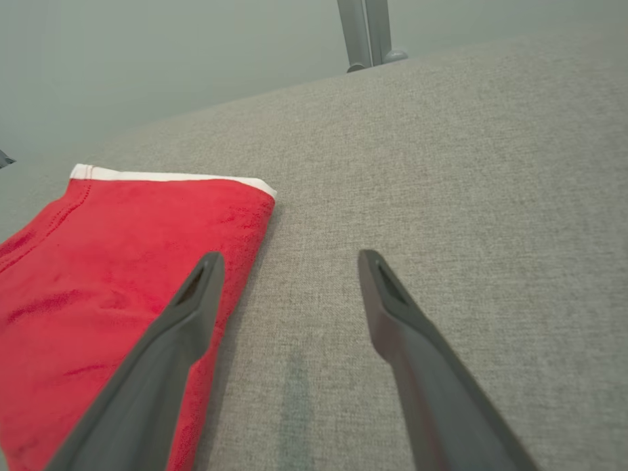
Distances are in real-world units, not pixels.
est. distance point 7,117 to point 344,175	98.2 cm
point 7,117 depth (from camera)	74.4 cm
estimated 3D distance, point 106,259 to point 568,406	21.3 cm
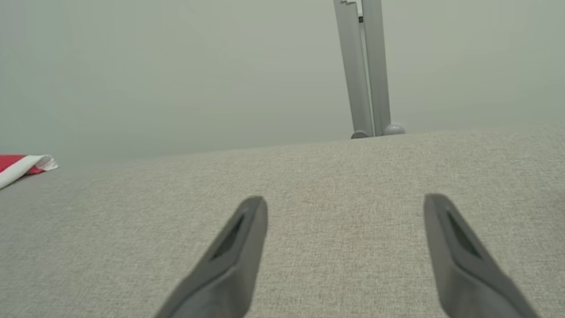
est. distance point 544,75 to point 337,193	50.6 cm
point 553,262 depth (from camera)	22.4 cm
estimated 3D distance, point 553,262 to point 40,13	90.6 cm
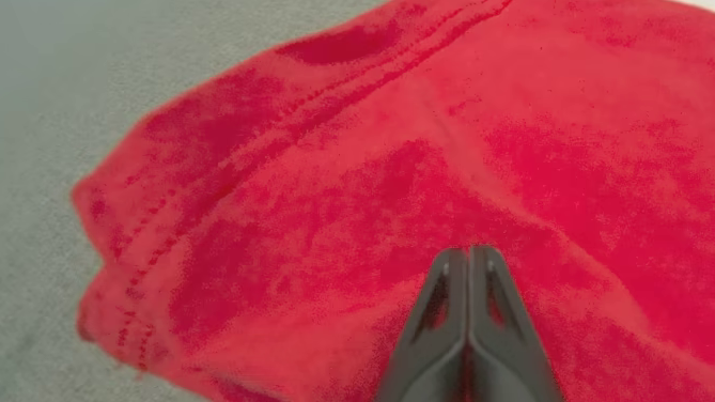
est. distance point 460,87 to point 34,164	24.6 cm
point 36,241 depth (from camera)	26.6 cm
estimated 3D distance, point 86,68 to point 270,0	14.0 cm
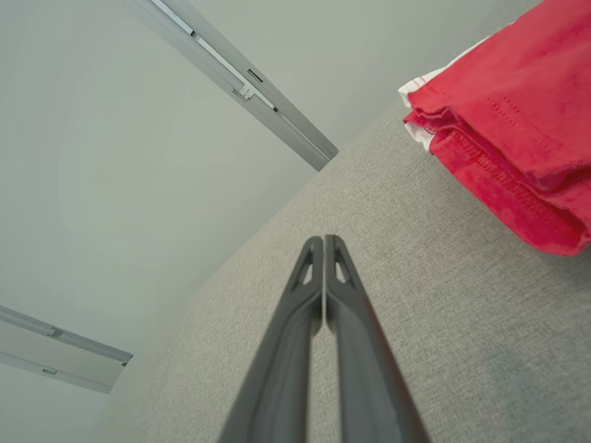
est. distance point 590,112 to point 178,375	44.2 cm
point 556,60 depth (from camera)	12.5 cm
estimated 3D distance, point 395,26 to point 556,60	55.1 cm
